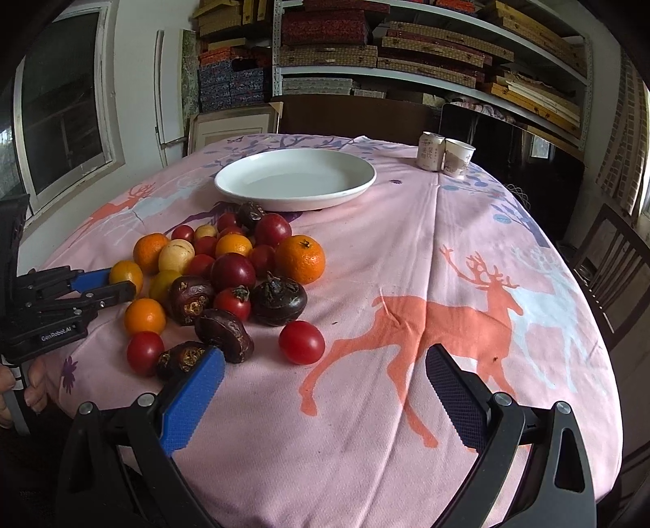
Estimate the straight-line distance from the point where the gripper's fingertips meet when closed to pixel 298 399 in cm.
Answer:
4.4

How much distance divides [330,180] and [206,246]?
0.819 feet

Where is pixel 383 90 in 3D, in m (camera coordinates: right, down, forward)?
(0.317, -1.050, 1.099)

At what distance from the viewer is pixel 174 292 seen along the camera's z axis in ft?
0.536

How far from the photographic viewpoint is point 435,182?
451mm

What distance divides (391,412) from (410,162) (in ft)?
1.927

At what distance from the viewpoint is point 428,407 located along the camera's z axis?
135 mm

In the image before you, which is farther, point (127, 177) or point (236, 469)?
point (127, 177)

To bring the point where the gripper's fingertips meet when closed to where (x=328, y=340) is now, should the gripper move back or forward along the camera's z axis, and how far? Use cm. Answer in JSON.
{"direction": "forward", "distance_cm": 5.0}

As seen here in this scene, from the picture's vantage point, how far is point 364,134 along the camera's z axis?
117.6 cm

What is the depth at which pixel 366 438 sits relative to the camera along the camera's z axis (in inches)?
4.72

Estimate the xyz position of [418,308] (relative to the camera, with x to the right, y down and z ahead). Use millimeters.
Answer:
(79, 27, 205)

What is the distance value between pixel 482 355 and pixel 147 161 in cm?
171.1

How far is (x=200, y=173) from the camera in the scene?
0.461m

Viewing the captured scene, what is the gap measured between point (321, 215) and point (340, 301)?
153 mm

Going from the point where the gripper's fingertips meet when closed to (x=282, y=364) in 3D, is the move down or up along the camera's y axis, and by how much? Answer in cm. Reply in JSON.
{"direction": "down", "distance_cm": 2.3}

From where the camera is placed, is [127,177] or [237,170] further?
[127,177]

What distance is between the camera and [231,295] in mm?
174

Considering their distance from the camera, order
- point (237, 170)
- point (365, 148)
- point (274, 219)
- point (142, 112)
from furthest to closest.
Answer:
1. point (142, 112)
2. point (365, 148)
3. point (237, 170)
4. point (274, 219)

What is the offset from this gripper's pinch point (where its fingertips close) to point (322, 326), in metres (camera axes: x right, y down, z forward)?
(-0.004, 0.001, 0.060)

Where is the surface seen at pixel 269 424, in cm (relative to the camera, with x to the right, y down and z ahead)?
(-3.3, 8.6, 12.4)

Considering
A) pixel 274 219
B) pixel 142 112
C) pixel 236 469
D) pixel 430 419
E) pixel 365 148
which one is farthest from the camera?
pixel 142 112

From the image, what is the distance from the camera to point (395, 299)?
21.3 cm

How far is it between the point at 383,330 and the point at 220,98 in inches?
70.46

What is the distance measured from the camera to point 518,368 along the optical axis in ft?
0.500

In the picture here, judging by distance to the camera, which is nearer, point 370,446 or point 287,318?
point 370,446

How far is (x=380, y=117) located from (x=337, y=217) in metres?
1.119
